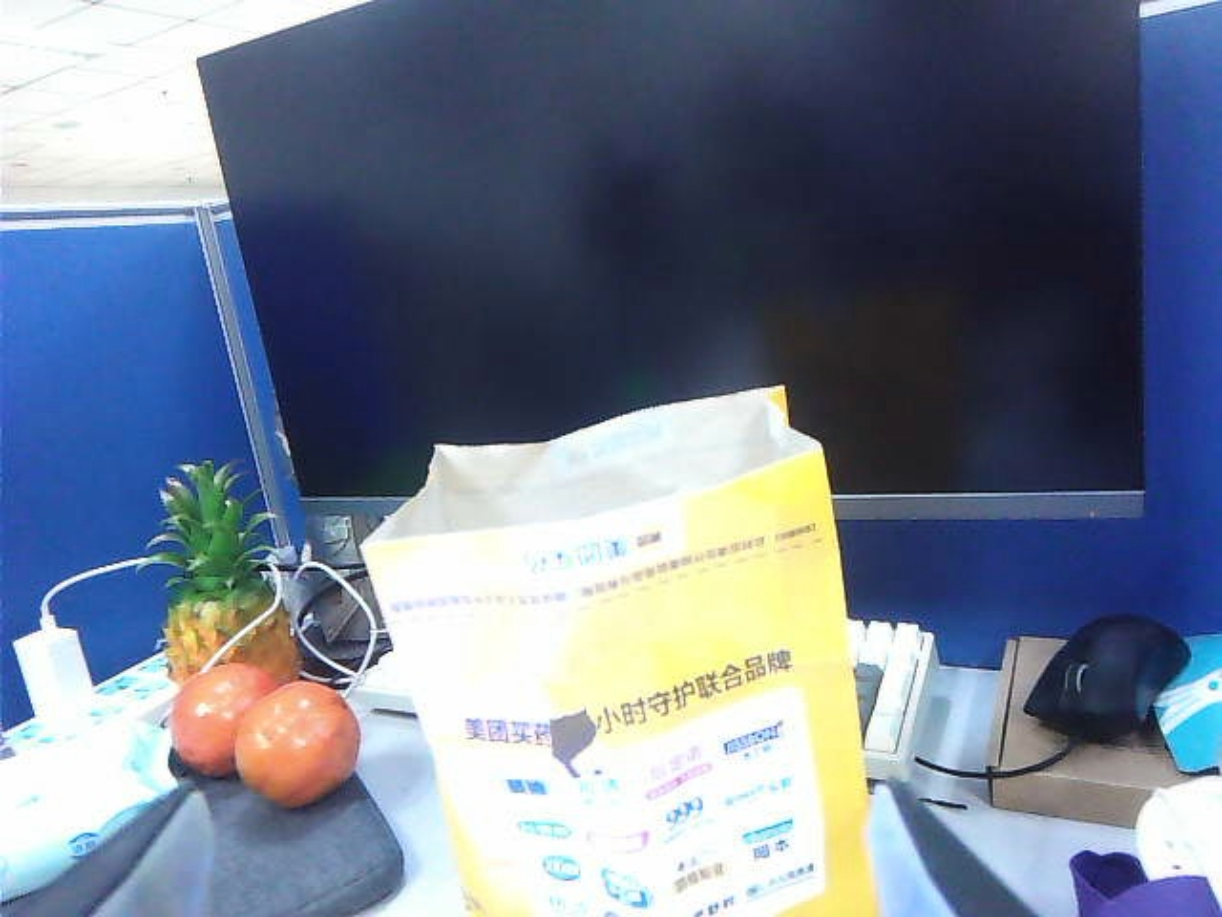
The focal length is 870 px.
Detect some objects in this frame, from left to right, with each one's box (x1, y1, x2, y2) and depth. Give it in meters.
white plastic package: [0, 720, 176, 902]; 0.544 m
white power adapter: [13, 623, 94, 722]; 0.728 m
pineapple: [149, 460, 300, 684]; 0.713 m
orange round fruit: [170, 663, 279, 778]; 0.608 m
black monitor: [200, 0, 1144, 518]; 0.596 m
orange round fruit: [235, 680, 361, 808]; 0.548 m
white keyboard: [850, 619, 938, 779]; 0.603 m
brown cardboard box: [989, 636, 1190, 827]; 0.481 m
black computer mouse: [1023, 615, 1190, 743]; 0.504 m

